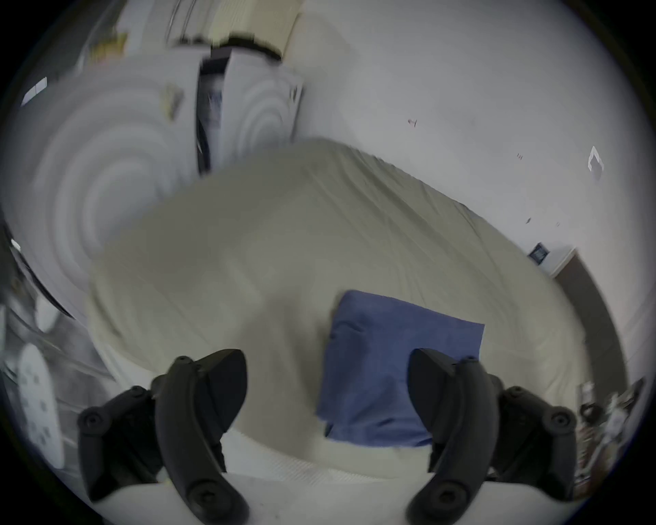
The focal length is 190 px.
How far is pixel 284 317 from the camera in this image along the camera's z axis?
232mm

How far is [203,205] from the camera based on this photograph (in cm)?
31.9

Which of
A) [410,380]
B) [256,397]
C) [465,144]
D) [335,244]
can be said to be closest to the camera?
[410,380]

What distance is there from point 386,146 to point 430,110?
33.2cm

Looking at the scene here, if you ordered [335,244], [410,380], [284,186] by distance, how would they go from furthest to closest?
[284,186]
[335,244]
[410,380]

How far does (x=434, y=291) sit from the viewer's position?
0.33 metres

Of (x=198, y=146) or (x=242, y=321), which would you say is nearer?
(x=242, y=321)

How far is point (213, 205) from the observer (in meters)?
0.33

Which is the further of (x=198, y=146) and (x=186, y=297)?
(x=198, y=146)

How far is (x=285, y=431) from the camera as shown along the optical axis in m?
0.15

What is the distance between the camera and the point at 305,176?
493mm

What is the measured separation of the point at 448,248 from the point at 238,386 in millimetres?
534

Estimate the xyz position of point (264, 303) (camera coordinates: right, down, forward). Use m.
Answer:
(-0.081, 0.051, 0.237)

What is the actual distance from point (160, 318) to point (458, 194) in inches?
52.34

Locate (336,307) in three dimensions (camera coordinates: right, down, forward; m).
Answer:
(0.012, 0.061, 0.263)

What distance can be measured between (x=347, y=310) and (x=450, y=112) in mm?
1127

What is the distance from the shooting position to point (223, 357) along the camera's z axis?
0.08 m

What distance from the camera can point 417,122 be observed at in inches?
30.74

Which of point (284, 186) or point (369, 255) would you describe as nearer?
point (369, 255)

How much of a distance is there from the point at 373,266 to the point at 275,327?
0.19 meters

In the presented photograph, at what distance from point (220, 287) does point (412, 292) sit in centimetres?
30.2

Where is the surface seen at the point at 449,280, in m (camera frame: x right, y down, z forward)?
(0.260, 0.038, 0.364)

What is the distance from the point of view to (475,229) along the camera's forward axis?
0.66 meters
